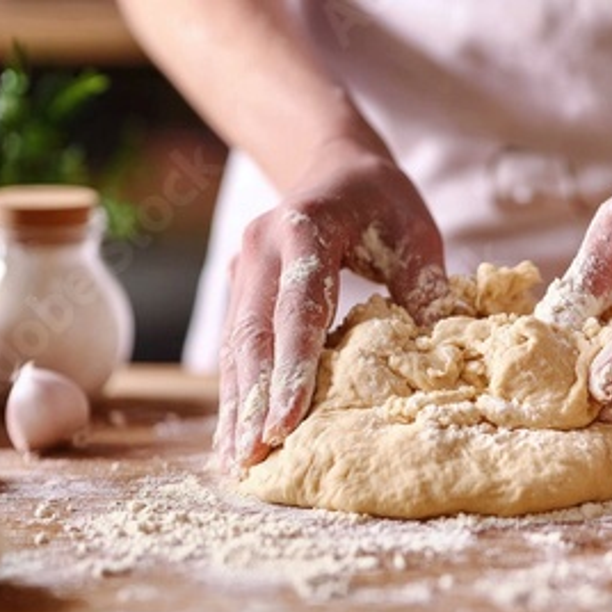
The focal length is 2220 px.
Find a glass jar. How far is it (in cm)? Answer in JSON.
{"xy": [42, 293], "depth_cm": 144.8}
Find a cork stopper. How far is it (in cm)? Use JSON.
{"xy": [39, 206], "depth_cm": 144.9}
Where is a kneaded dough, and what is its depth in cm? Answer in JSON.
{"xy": [460, 414], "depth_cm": 119.8}
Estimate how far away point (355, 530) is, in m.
1.149
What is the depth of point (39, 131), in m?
1.676
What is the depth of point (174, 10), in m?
1.512
